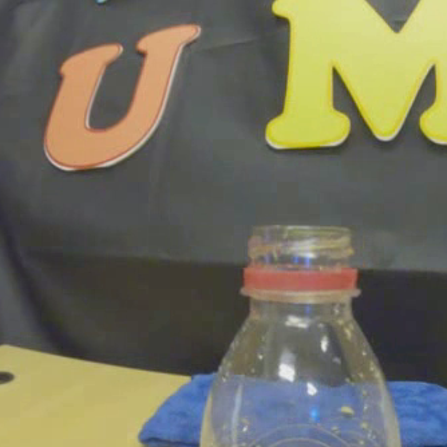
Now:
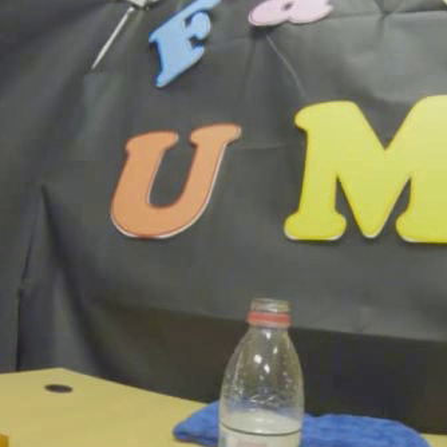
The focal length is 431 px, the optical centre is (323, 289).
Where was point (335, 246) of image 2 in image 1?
[337, 155]
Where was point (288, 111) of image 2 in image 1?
[262, 1]
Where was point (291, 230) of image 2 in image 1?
[275, 138]
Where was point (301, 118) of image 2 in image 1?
[281, 5]
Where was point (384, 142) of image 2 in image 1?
[394, 25]
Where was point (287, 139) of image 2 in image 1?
[262, 31]
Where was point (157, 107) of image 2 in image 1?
[98, 23]
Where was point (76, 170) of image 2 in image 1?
[8, 107]
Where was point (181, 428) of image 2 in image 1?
[150, 432]
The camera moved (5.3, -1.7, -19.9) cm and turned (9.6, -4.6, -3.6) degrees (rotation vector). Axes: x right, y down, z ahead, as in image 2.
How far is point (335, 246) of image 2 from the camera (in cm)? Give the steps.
Match in image 1: (337, 155)
Lens distortion: too large to triangulate
Depth by eye ≈ 76.1 cm
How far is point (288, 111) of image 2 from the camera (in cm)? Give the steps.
Match in image 1: (262, 1)
Lens distortion: too large to triangulate
Depth by eye ≈ 85.3 cm
